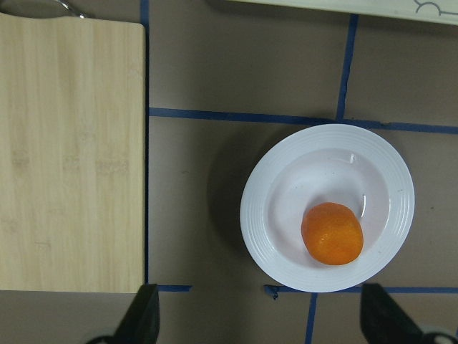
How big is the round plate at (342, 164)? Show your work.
True span ≈ 23.2 cm
Opposite edges: (240, 208), (413, 208)
Span in the image = 413 - 240 = 173 px
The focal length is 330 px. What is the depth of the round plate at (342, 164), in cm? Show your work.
Depth = focal length * true span / span in the image = 330 * 23.2 / 173 = 44.3 cm
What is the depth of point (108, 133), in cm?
40.4
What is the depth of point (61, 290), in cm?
44.1
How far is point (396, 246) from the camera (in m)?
0.451
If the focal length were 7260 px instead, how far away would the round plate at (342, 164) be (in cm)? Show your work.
Depth = focal length * true span / span in the image = 7260 * 23.2 / 173 = 973.6 cm
